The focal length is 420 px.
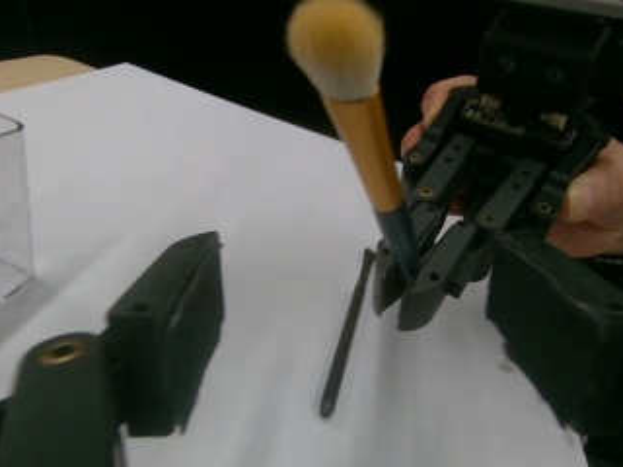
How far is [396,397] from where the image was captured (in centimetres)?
22.8

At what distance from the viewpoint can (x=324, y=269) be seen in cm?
30.2

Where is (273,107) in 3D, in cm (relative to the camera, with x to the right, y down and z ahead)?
(-10.3, -34.3, 115.5)

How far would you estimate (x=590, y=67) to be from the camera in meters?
0.150

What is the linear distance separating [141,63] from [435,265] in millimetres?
1270

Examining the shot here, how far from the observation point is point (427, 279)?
135 mm

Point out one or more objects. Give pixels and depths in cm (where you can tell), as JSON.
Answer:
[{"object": "thin dark pencil-like stick", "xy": [345, 329], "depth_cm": 25.4}, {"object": "makeup brush", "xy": [363, 146]}]

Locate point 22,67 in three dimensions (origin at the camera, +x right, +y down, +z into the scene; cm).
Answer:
(-32.9, -19.0, 48.1)

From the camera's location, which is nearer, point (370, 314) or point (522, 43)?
point (522, 43)

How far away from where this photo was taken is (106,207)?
287mm

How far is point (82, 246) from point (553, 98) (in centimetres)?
25.5

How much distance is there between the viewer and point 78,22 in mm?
1167

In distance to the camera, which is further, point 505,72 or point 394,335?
point 394,335

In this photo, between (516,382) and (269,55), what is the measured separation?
1.020 m

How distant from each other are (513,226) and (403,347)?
5.04 inches

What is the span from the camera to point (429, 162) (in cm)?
17.9

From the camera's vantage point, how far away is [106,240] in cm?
26.1

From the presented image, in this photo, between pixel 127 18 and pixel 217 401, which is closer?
pixel 217 401
